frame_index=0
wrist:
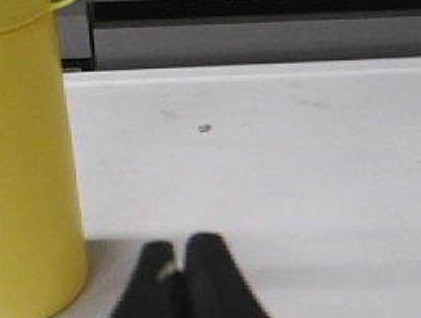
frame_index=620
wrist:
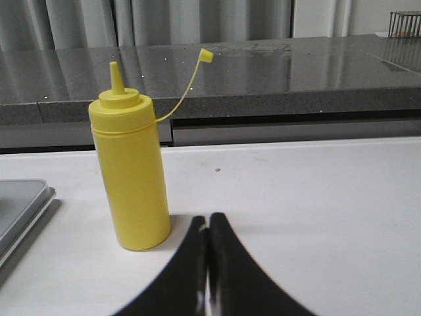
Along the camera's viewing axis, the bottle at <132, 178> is 0.321 m out.
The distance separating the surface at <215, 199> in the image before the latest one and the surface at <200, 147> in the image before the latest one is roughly 0.058 m.
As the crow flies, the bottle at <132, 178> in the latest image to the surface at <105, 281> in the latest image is 0.109 m.
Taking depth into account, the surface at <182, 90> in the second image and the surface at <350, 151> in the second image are 0.312 m apart.
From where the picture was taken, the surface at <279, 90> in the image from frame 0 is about 0.561 m away.
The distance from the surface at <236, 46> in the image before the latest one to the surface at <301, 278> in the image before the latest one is 0.249 m.
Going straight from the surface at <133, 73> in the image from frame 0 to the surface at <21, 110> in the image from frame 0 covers 0.281 m.
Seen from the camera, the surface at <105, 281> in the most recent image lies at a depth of 0.330 m.
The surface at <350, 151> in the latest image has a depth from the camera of 0.549 m.
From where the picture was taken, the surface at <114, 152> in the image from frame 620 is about 0.306 m away.
